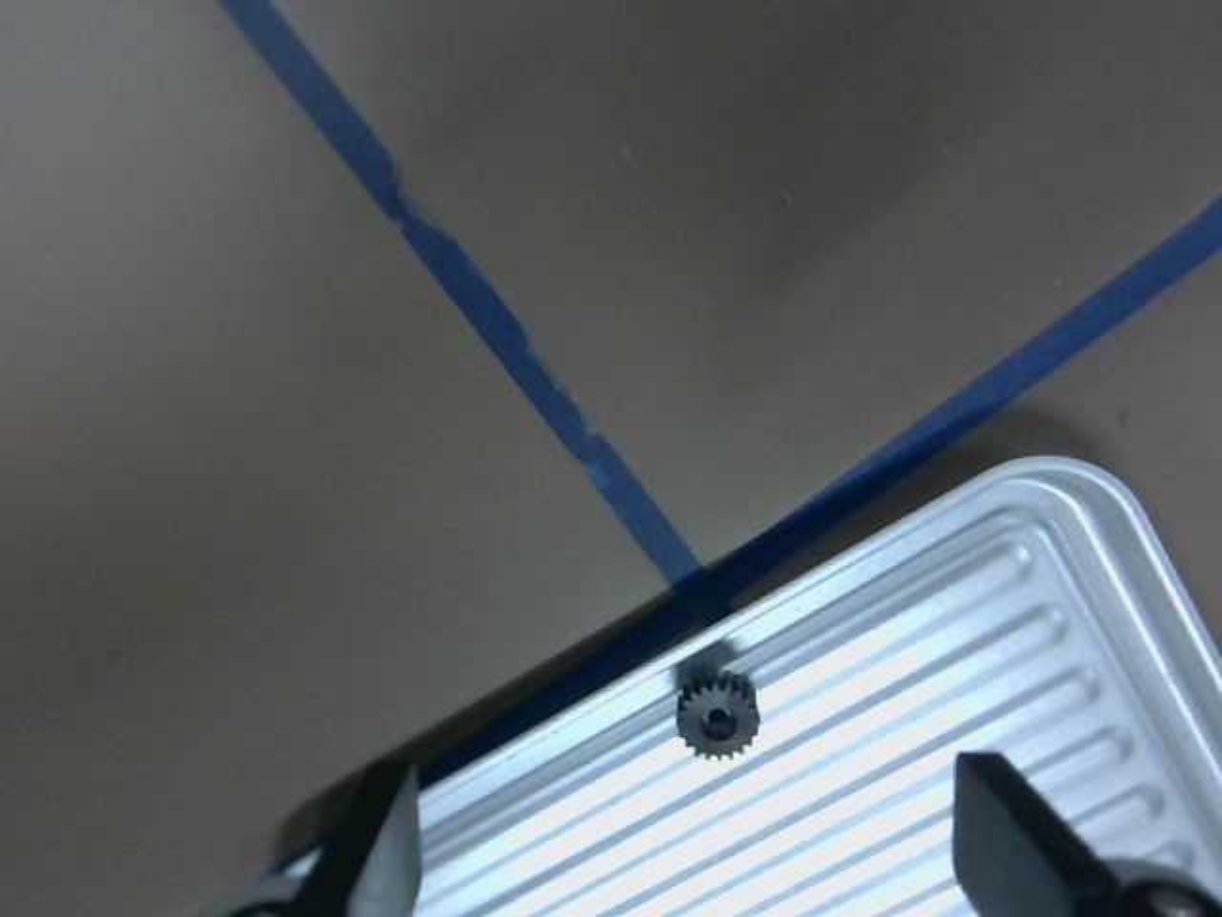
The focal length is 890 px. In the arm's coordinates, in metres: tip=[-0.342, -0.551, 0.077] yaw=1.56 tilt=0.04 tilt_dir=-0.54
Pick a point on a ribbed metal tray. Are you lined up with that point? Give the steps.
Ribbed metal tray: at (917, 652)
Where the gripper would land: (664, 623)
Gap right in the picture ≈ 0.069 m
Gap up in the picture ≈ -0.008 m
Picture right, in the arm's axes = (cos(yaw), sin(yaw)) = (cos(1.56), sin(1.56)) = (0.011, 1.000)
Picture up, in the arm's axes = (-sin(yaw), cos(yaw)) = (-1.000, 0.011)
Move = gap right · picture right + gap up · picture up = 0.069 · (0.011, 1.000) + (-0.008) · (-1.000, 0.011) = (0.009, 0.069) m
Target = tip + move = (-0.342, -0.551) + (0.009, 0.069) = (-0.333, -0.482) m
Length of the move = √(0.009² + 0.069²) = 0.070 m
Lined up (within 0.02 m)? 0.070 ≥ 0.02, so no
